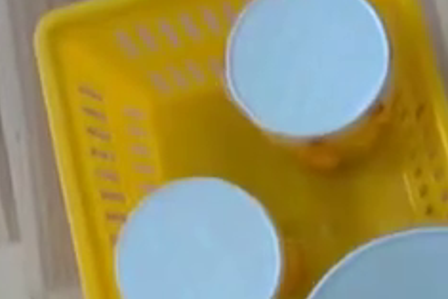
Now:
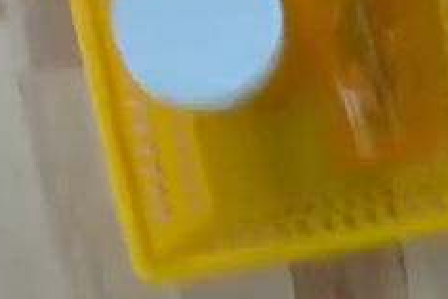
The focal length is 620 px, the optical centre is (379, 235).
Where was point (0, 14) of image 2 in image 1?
[16, 238]
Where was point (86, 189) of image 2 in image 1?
out of view
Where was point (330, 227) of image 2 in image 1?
out of view
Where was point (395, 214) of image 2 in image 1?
out of view
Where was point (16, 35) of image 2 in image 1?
[29, 256]
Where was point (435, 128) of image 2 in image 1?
out of view
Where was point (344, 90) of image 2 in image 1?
out of view
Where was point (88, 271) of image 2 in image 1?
out of view
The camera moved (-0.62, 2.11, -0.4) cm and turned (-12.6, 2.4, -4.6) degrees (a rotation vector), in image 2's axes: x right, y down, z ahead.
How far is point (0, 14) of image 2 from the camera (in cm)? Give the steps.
Same point in image 1: (16, 238)
Lens distortion: too large to triangulate
Depth by eye ≈ 22.6 cm
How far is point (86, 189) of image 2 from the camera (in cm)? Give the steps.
Same point in image 1: out of view, so can't triangulate
Depth by eye ≈ 23.3 cm
